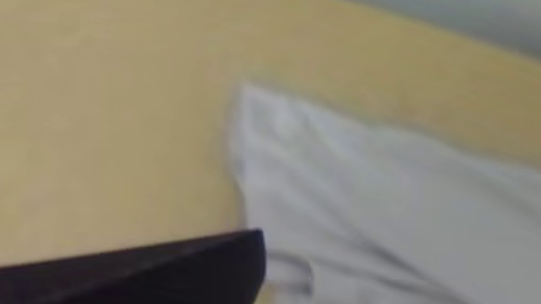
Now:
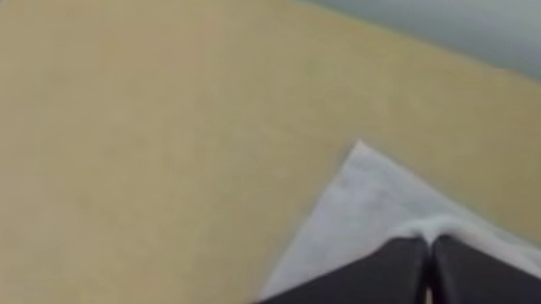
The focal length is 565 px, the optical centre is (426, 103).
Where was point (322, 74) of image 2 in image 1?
[288, 83]
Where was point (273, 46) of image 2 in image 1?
[218, 45]
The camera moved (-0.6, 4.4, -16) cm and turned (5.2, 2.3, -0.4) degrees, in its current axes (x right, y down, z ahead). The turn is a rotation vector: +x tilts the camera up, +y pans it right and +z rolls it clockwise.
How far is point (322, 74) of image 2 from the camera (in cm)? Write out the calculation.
In image 1: (288, 83)
Lens distortion: small
With the camera's turn undone = (288, 83) rotated by (-5.2, -2.3, 0.4) degrees = (264, 133)
Shift in y = 133 - 74 = 59 px
Pixels from centre = 133 - 103 = 30 px
Depth = (focal length × move down - pixels from centre × move ahead) / shift = (565 × 4.4 - 30 × (-16)) / 59 = (2486 - (-480)) / 59 = 2966 / 59 = 50.3 cm
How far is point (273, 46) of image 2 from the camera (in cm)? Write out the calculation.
In image 1: (218, 45)
Lens distortion: too large to triangulate
Depth ≈ 49.4 cm
